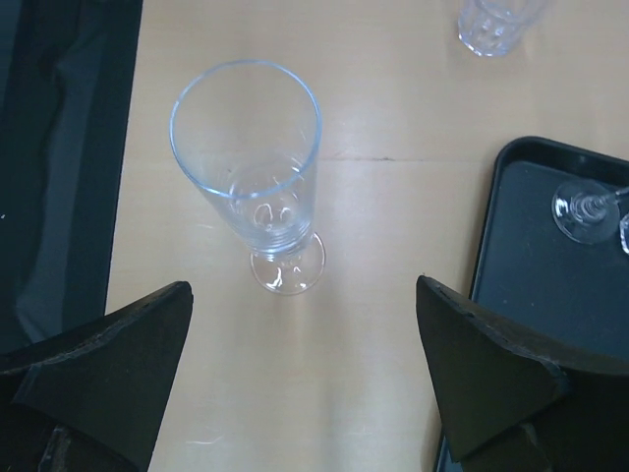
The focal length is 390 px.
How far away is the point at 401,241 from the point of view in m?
0.363

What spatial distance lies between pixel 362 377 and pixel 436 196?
18.2 cm

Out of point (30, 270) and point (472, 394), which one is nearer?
point (472, 394)

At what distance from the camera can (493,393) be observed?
0.084m

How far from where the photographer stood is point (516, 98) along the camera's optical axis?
39.7 cm

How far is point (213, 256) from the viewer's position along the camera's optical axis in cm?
35.8

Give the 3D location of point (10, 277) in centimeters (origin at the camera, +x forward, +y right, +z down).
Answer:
(34.9, -27.8, 3.5)

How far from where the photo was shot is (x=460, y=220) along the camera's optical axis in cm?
36.8

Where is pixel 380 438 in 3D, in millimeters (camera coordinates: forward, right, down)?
(327, 55, 169)

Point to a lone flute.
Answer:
(251,188)

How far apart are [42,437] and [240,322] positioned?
0.280 meters

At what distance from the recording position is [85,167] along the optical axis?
37.4 centimetres

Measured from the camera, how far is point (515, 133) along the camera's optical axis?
388 millimetres

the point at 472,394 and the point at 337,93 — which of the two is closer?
the point at 472,394

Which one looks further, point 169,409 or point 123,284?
point 123,284

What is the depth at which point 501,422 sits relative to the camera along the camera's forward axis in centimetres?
8.0

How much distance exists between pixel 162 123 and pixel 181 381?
0.246m

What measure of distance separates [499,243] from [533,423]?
1.065ft
